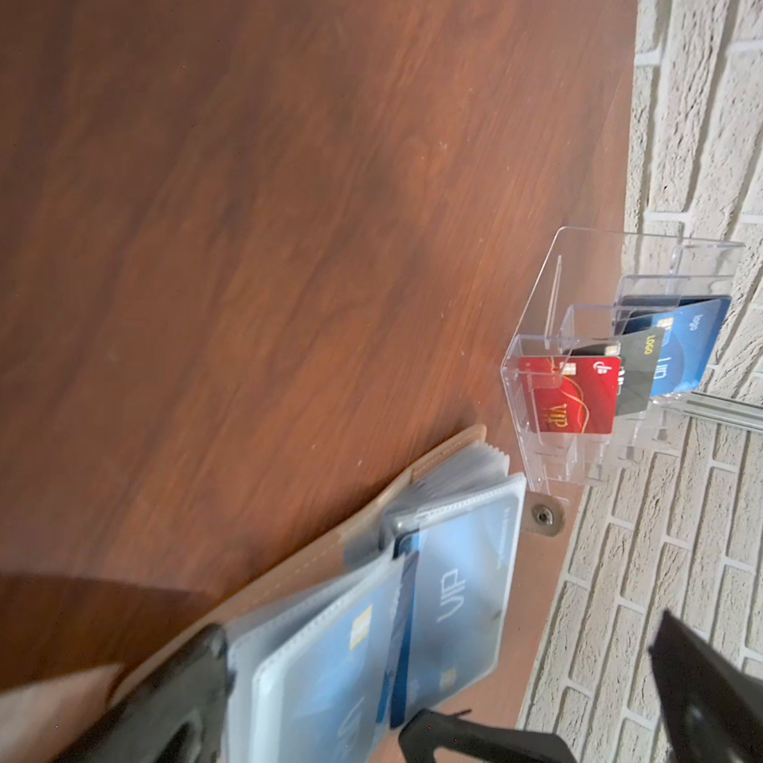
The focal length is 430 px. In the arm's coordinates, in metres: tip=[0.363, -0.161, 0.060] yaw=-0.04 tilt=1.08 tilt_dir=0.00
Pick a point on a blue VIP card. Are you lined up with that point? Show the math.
Blue VIP card: pixel (691, 324)
Spot straight below the gripper: (294, 558)
Error right in the picture ≈ 0.217 m
Error up in the picture ≈ 0.012 m
Picture right, in the arm's axes = (cos(yaw), sin(yaw)) = (cos(-0.04), sin(-0.04)) = (0.999, -0.040)
Picture up, in the arm's axes = (-sin(yaw), cos(yaw)) = (0.040, 0.999)
Move = error right · picture right + error up · picture up = 0.217 · (0.999, -0.040) + 0.012 · (0.040, 0.999) = (0.217, 0.003) m
Goal = tip + move = (0.363, -0.161) + (0.217, 0.003) = (0.580, -0.158) m
Distance to move = √(0.217² + 0.003²) = 0.217 m
Lined up (within 0.02 m)? 0.217 ≥ 0.02, so no
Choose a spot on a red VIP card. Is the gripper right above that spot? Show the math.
Red VIP card: pixel (576, 384)
Spot straight below the gripper: (294, 558)
Error right in the picture ≈ 0.180 m
Error up in the picture ≈ -0.019 m, after correcting for the viewing angle (in raw pixels, the point is above the landing spot)
Picture right, in the arm's axes = (cos(yaw), sin(yaw)) = (cos(-0.04), sin(-0.04)) = (0.999, -0.040)
Picture up, in the arm's axes = (-sin(yaw), cos(yaw)) = (0.040, 0.999)
Move = error right · picture right + error up · picture up = 0.180 · (0.999, -0.040) + (-0.019) · (0.040, 0.999) = (0.179, -0.026) m
Goal = tip + move = (0.363, -0.161) + (0.179, -0.026) = (0.542, -0.187) m
Distance to move = √(0.179² + (-0.026)²) = 0.181 m
Lined up (within 0.02 m)? 0.181 ≥ 0.02, so no
